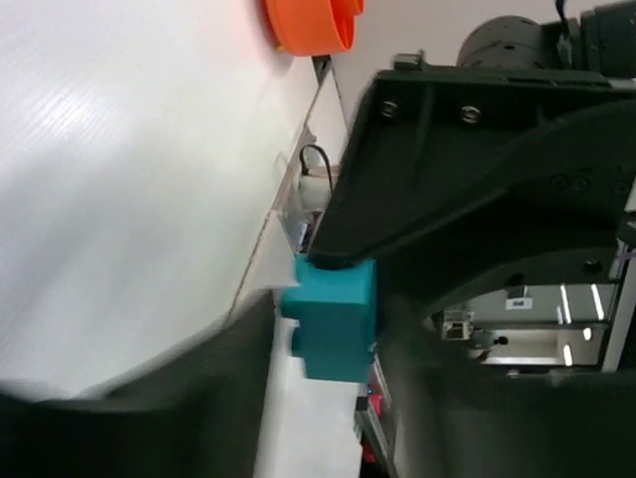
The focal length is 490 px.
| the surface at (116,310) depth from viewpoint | 14.0 inches |
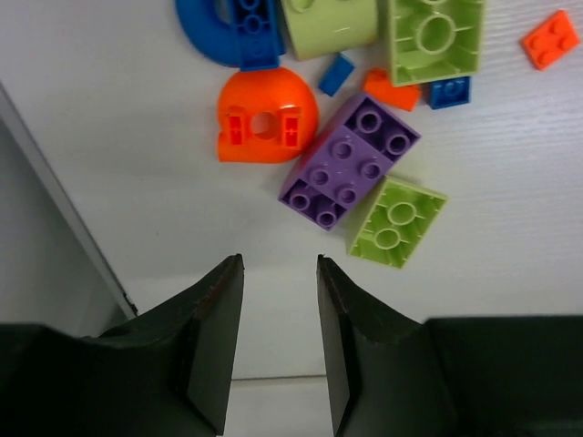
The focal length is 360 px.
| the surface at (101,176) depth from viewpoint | 7.5 inches |
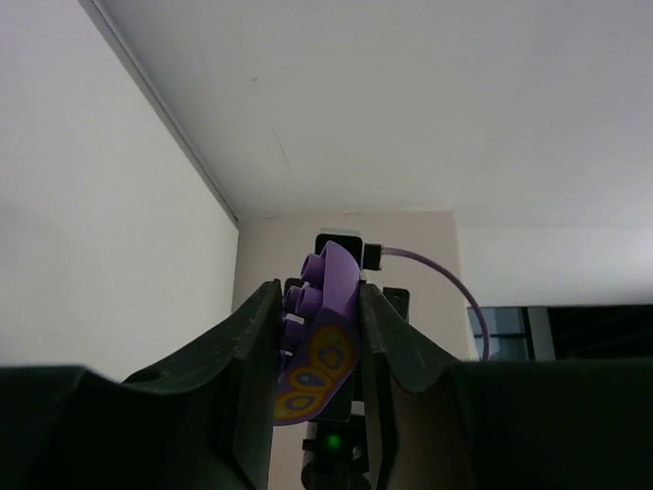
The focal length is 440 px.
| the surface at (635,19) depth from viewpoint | 22.2 inches |
